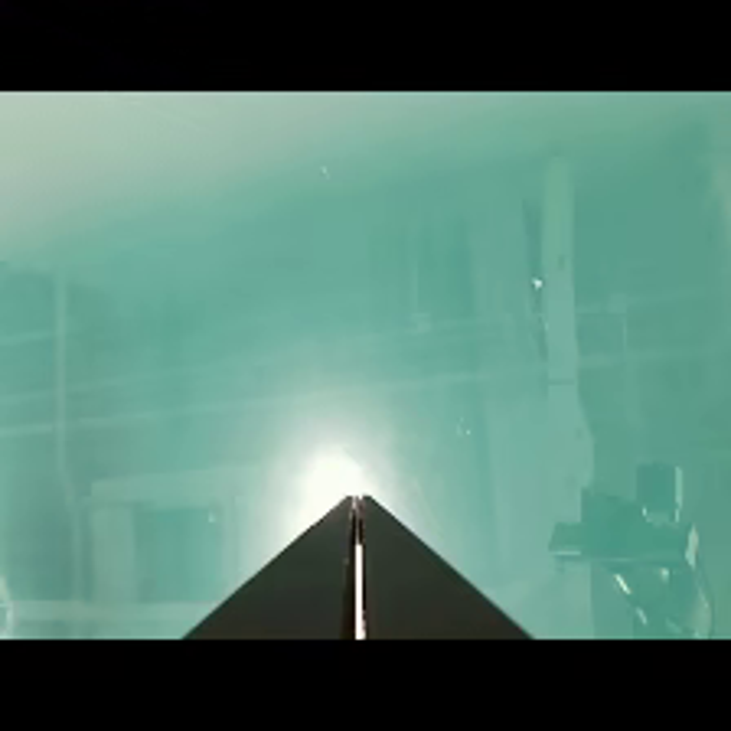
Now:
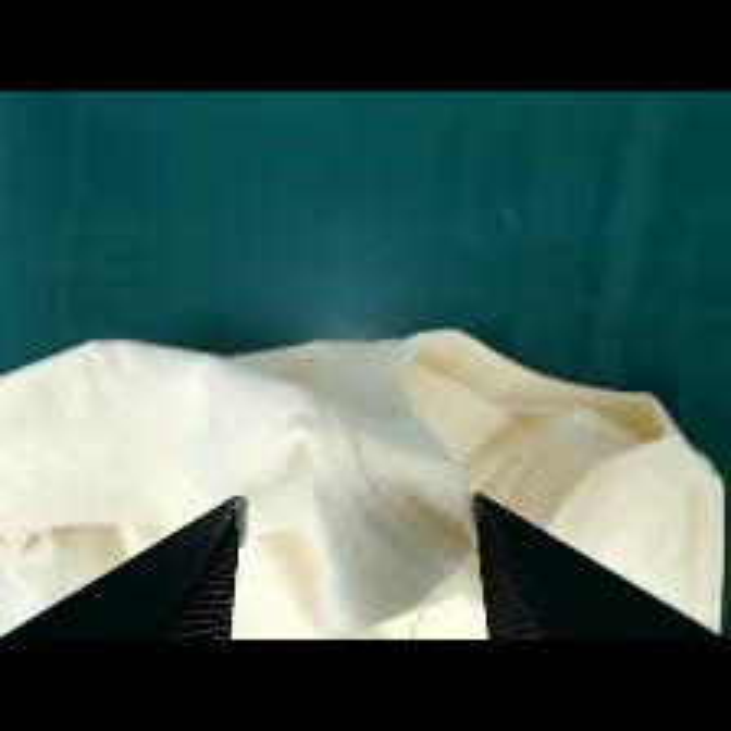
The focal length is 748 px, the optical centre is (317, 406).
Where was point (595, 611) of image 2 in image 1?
on the gripper
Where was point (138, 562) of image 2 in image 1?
on the gripper
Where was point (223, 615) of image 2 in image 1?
on the gripper
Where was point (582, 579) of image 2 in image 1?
on the gripper
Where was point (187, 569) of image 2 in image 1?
on the gripper
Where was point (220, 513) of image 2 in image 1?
on the gripper
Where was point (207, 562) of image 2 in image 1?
on the gripper
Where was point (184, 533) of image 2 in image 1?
on the gripper
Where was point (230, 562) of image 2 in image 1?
on the gripper
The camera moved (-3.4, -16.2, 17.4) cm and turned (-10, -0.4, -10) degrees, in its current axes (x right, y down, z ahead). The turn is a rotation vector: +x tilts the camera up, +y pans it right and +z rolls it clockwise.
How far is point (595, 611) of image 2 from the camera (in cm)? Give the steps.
In image 1: it moves with the camera, so can't triangulate
Estimated depth ≈ 10.9 cm
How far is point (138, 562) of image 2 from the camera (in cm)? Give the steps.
In image 1: it moves with the camera, so can't triangulate
Estimated depth ≈ 13.0 cm
